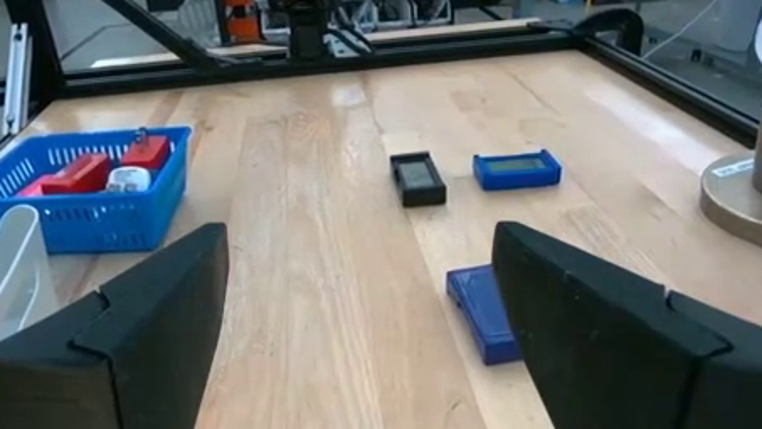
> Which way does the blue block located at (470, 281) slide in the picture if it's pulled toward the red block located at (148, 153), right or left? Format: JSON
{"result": "left"}
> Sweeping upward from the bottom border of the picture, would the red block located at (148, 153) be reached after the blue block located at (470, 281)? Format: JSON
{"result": "yes"}
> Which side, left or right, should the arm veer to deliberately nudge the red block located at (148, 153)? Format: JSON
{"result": "left"}
